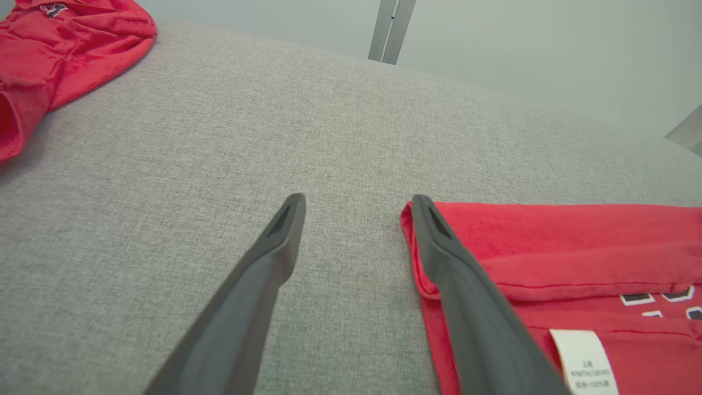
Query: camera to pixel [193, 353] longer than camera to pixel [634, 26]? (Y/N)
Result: N
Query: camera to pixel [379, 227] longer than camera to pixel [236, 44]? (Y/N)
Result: N
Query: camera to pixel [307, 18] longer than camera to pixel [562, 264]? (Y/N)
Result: Y
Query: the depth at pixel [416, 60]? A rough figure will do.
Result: 69 centimeters
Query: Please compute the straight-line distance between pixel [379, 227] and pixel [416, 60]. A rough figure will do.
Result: 65 centimeters
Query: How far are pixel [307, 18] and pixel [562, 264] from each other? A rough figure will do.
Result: 69 centimeters
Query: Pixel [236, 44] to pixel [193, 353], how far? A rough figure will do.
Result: 35 centimeters
